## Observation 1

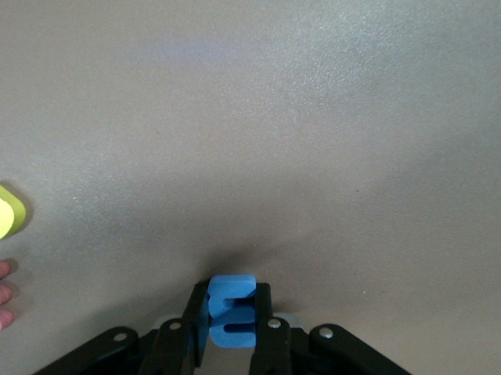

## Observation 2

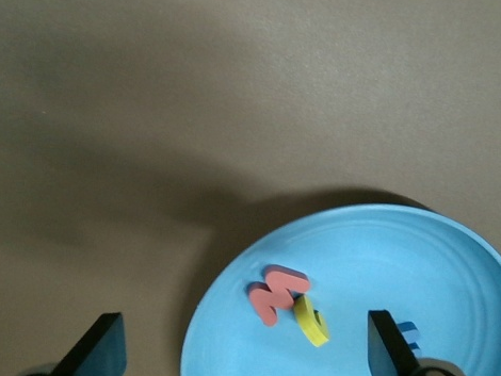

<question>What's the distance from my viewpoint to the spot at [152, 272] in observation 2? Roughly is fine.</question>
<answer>It's roughly 233 millimetres from the lens.</answer>
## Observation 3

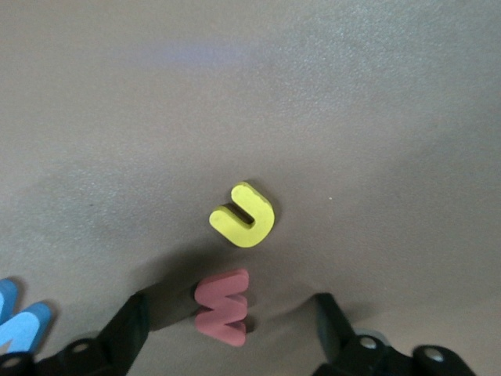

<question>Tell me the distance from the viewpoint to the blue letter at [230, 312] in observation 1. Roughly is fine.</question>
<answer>147 millimetres, roughly.</answer>
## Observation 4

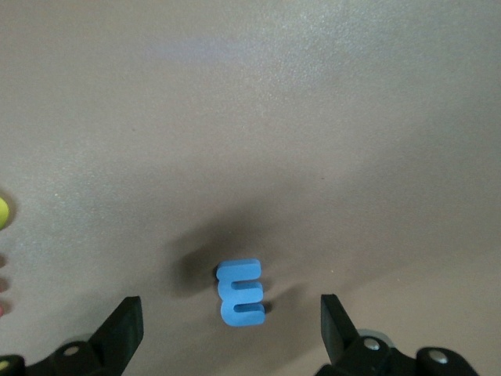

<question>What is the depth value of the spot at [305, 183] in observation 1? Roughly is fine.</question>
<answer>148 millimetres.</answer>
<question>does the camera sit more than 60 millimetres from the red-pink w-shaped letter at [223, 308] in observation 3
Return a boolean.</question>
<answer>True</answer>
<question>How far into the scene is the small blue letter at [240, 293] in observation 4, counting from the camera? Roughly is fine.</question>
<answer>Roughly 163 millimetres from the viewpoint.</answer>
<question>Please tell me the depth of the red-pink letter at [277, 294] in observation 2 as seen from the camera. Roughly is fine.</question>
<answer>It's 228 millimetres away.</answer>
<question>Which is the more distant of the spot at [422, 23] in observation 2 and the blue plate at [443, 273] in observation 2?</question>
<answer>The blue plate at [443, 273] in observation 2 is further.</answer>
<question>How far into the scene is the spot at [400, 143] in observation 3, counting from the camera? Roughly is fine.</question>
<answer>Looks like 130 millimetres.</answer>
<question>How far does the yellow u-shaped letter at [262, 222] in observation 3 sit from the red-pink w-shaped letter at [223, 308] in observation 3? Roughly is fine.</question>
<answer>My estimate is 45 millimetres.</answer>
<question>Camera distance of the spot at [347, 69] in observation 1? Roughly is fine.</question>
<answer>It's about 140 millimetres away.</answer>
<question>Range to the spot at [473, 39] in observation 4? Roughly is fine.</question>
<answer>151 millimetres or so.</answer>
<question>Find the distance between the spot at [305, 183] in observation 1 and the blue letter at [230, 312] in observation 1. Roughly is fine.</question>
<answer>73 millimetres or so.</answer>
